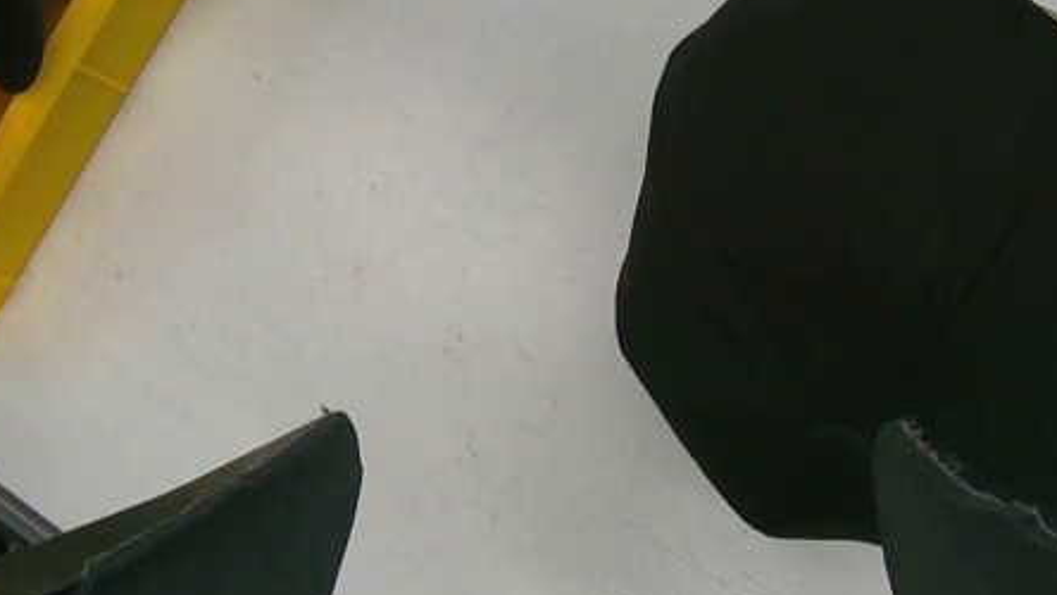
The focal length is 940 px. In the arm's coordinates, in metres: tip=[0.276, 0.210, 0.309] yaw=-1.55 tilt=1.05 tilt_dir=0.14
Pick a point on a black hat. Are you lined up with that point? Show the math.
Black hat: at (924, 210)
Spot straight below the gripper: (704, 455)
Offset right in the picture ≈ 0.053 m
Offset up in the picture ≈ 0.048 m
Picture right, in the arm's axes = (cos(yaw), sin(yaw)) = (cos(-1.55), sin(-1.55)) = (0.021, -1.000)
Picture up, in the arm's axes = (-sin(yaw), cos(yaw)) = (1.000, 0.021)
Move = offset right × picture right + offset up × picture up = 0.053 × (0.021, -1.000) + 0.048 × (1.000, 0.021) = (0.049, -0.052) m
Target = tip + move = (0.276, 0.210) + (0.049, -0.052) = (0.325, 0.158) m
Length of the move = √(0.049² + (-0.052)²) = 0.071 m
Lined up (within 0.02 m)? 0.071 ≥ 0.02, so no
